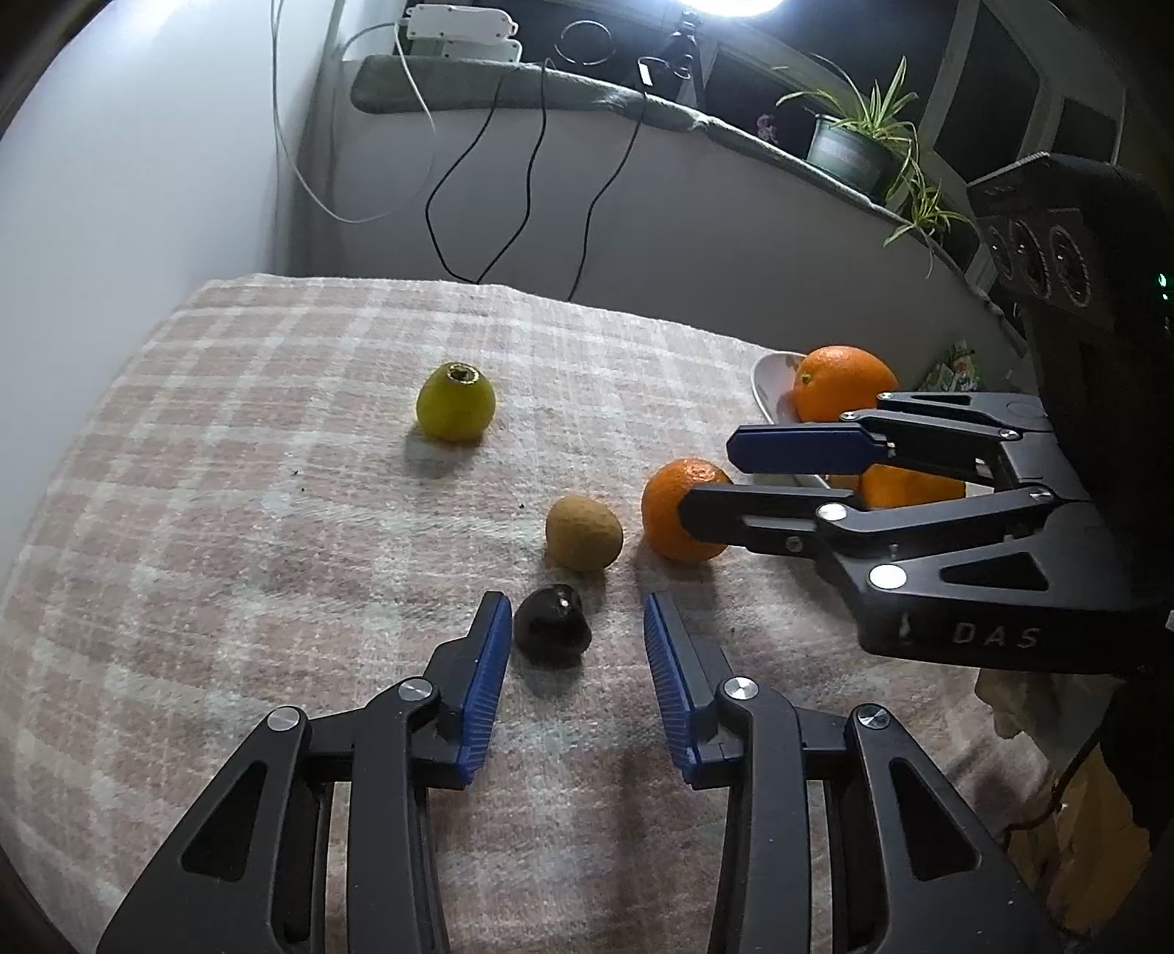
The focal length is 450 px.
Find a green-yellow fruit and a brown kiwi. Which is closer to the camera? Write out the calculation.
Green-yellow fruit: pixel (456, 402), depth ≈ 17.7 cm
Brown kiwi: pixel (585, 531), depth ≈ 15.0 cm
Compare the depths: 15.0 < 17.7
Closer: brown kiwi
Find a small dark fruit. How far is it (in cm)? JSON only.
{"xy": [551, 627], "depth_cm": 12.9}
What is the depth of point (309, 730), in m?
0.064
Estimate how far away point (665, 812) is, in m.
0.106
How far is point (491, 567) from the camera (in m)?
0.154
